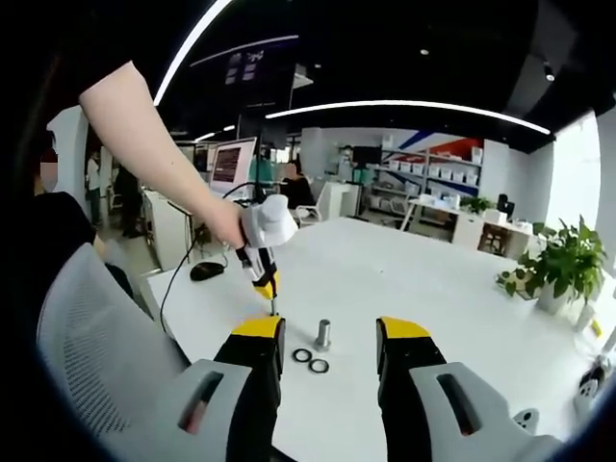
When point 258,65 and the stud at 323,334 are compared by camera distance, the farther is point 258,65.
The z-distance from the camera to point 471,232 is 7.6 ft.
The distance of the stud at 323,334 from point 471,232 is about 9.6 ft.
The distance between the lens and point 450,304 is 1.5 ft.
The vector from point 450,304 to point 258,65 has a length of 3.6 ft.
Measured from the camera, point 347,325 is 1.3 ft away.
